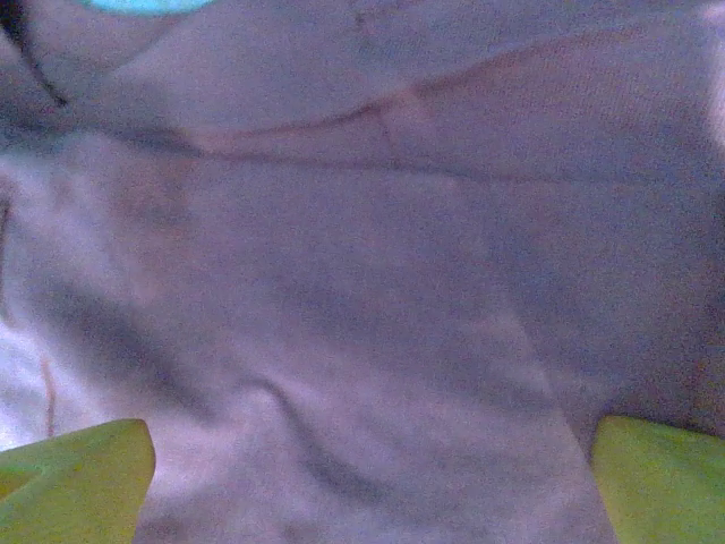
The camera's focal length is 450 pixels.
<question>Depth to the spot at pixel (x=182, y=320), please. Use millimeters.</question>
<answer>121</answer>
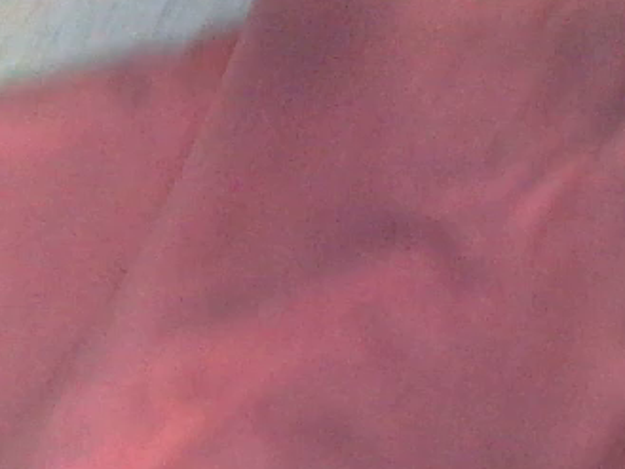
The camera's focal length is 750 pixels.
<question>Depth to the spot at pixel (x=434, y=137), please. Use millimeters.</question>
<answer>212</answer>
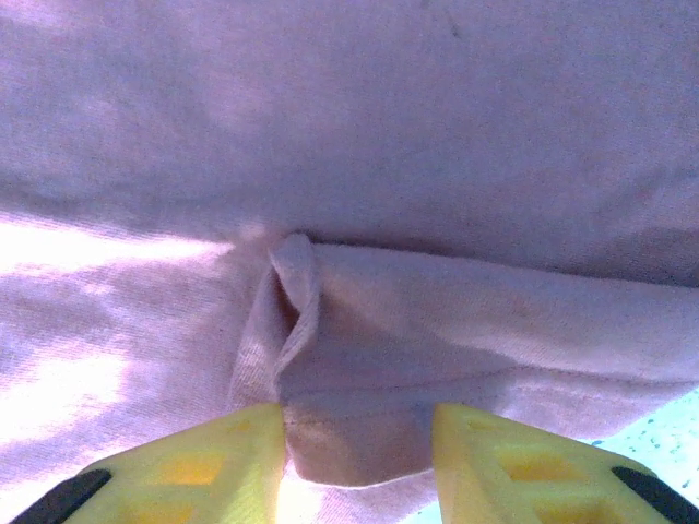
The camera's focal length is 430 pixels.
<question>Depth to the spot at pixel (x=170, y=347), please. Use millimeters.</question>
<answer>108</answer>
